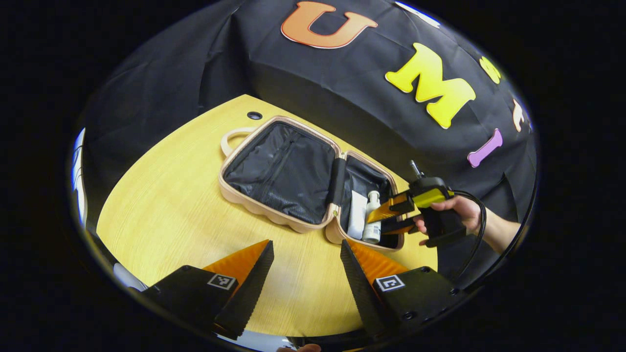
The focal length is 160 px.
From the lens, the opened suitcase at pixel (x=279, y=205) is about 0.26 metres away.
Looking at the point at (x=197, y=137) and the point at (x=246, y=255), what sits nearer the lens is the point at (x=246, y=255).
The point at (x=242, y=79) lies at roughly 0.42 metres from the camera.
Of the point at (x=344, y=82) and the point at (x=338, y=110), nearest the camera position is the point at (x=344, y=82).
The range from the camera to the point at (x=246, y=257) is 0.10 metres.
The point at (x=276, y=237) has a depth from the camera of 0.26 metres.
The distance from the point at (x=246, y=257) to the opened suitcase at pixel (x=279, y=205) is 0.16 metres.
